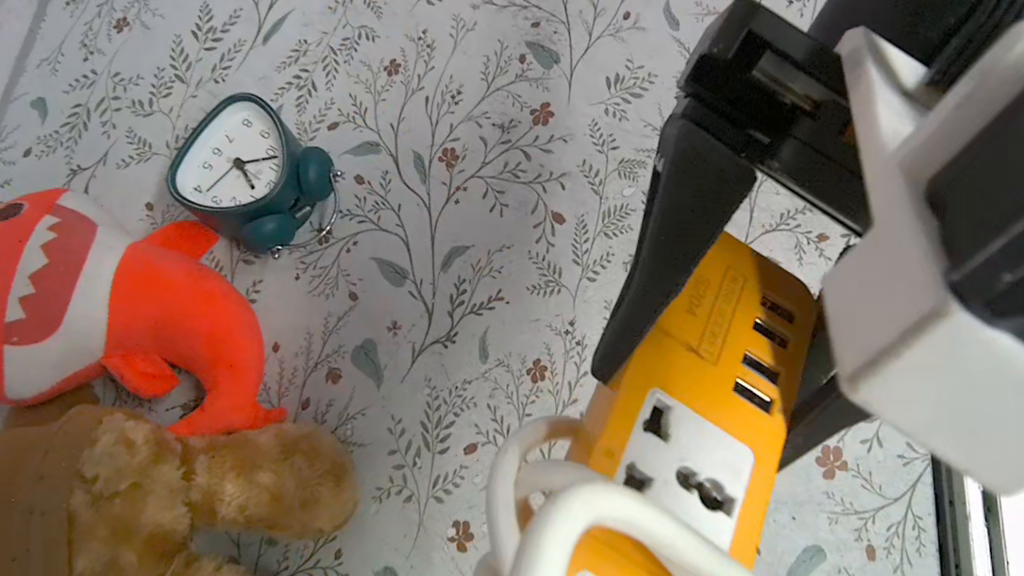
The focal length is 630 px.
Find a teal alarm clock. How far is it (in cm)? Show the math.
Position in the image: (248, 179)
Edges: (195, 129), (308, 221)
Size in the image = √((308 − 195)² + (221 − 129)²) = 146 px
Physical size ≈ 9.7 cm
Depth = focal length × physical size ÷ size in the image = 630 × 9.7 ÷ 146 = 41.9 cm
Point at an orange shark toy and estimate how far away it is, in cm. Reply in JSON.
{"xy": [66, 301], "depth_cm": 36.1}
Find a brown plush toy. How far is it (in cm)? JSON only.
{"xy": [3, 549], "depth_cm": 30.2}
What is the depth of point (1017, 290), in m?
0.08
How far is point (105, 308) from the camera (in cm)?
36.9
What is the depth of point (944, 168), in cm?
9.5
